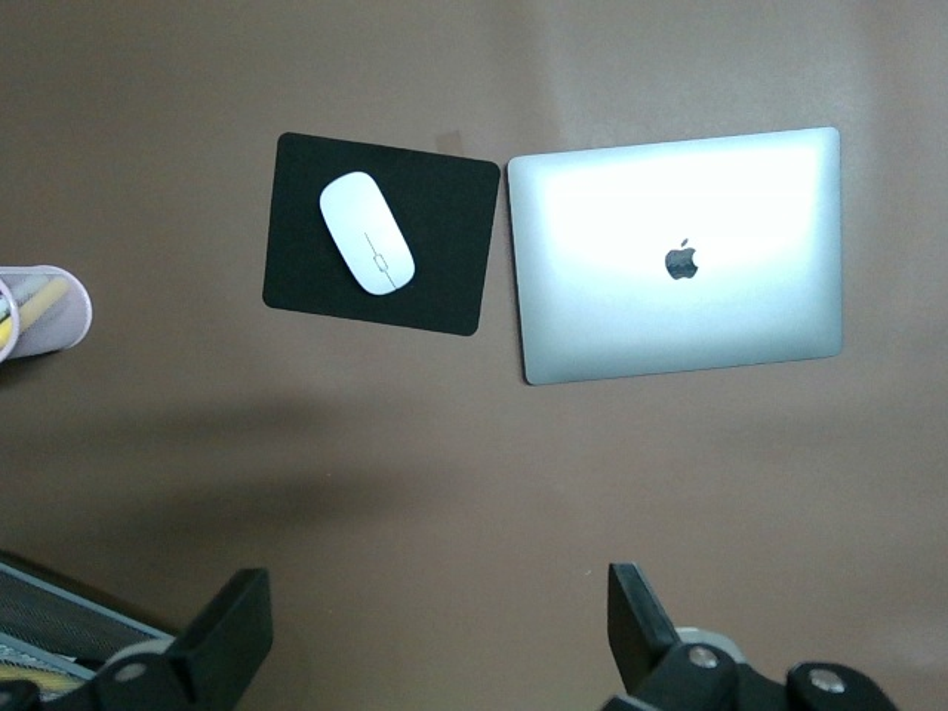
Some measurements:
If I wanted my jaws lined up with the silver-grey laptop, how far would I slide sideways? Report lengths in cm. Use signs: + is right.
20.5
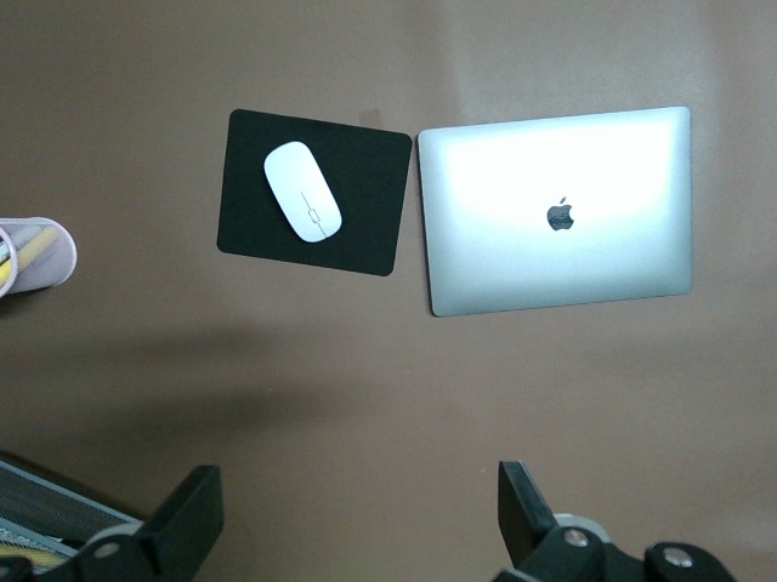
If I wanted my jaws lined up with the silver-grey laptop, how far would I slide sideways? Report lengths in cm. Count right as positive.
20.5
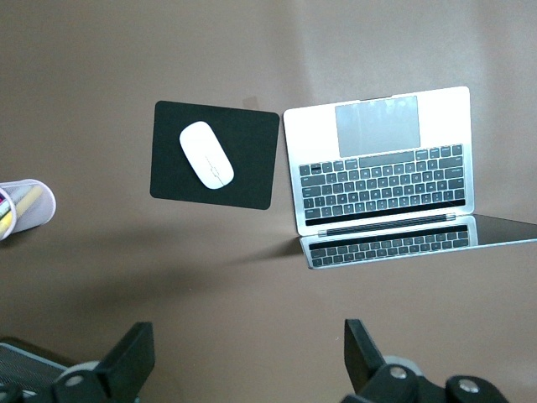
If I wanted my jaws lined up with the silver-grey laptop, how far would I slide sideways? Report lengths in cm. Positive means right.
19.2
